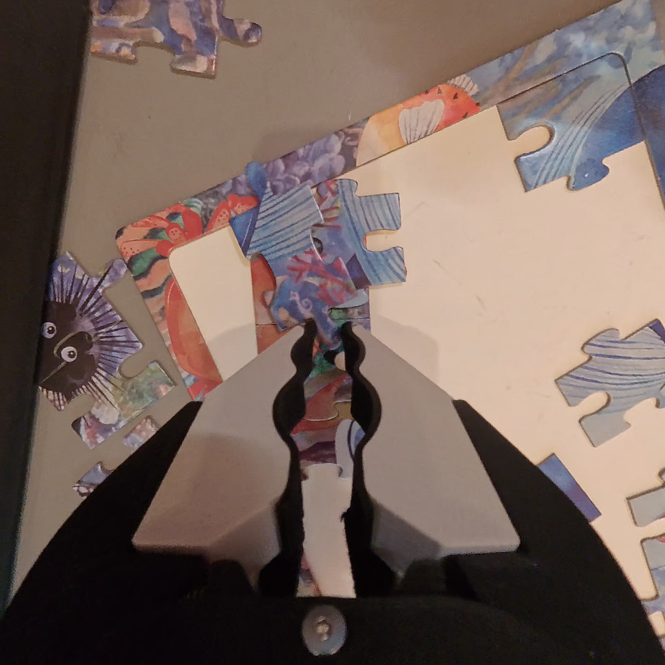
* **depth to the cream bed at pixel (516,302):** 159 mm
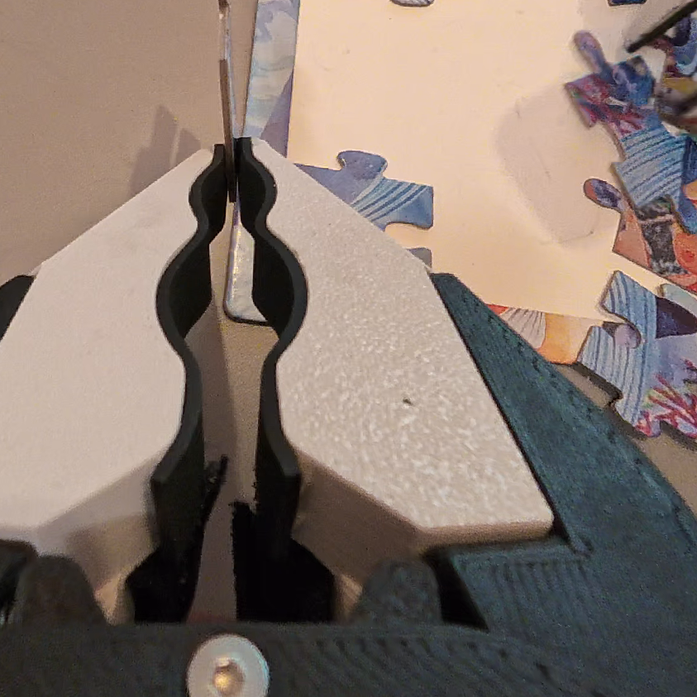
* **depth to point (460,130):** 215 mm
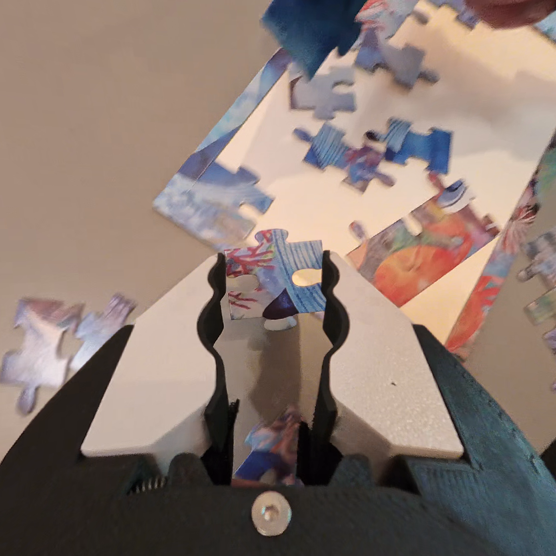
* **depth to the puzzle tray at pixel (224,157):** 214 mm
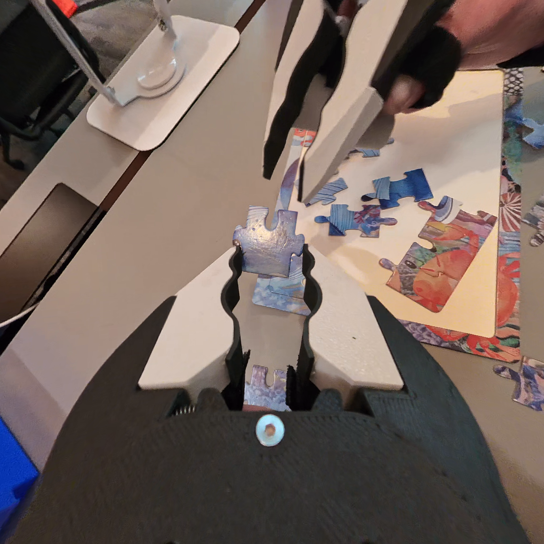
* **depth to the puzzle board at pixel (441,132):** 230 mm
